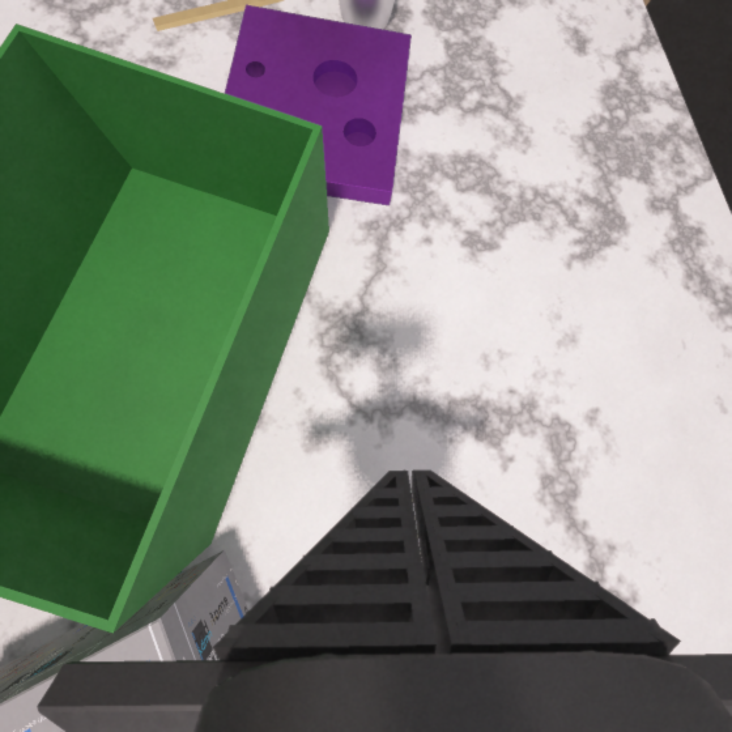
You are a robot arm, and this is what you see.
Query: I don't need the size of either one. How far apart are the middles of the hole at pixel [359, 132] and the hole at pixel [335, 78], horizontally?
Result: 56 mm
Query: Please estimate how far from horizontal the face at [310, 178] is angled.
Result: 90 deg
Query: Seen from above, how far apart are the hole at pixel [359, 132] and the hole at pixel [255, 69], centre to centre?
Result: 103 mm
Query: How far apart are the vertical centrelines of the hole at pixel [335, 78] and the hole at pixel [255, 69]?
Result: 67 mm
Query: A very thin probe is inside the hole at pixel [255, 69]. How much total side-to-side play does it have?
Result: 16 mm
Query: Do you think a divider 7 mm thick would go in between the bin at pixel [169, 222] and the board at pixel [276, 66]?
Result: Yep
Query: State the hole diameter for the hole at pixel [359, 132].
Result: 27 mm
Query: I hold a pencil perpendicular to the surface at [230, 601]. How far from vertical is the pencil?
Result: 90 deg
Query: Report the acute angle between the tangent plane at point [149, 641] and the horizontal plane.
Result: 0 deg
